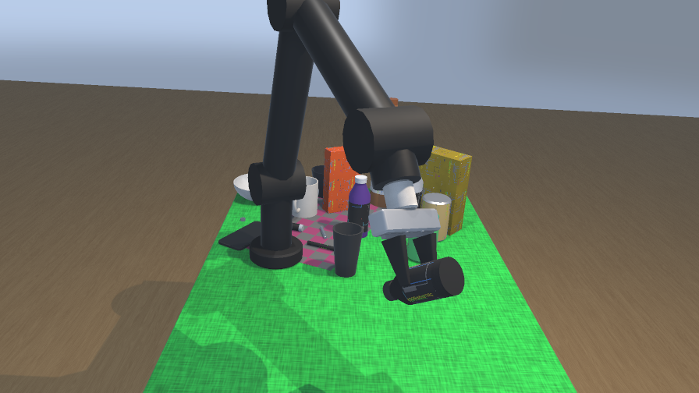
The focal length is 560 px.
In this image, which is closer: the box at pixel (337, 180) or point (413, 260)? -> Point (413, 260).
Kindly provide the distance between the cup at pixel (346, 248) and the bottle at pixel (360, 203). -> 0.21 meters.
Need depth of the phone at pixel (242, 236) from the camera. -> 1.38 meters.
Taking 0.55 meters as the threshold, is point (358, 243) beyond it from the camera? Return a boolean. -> True
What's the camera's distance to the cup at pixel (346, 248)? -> 1.20 meters.
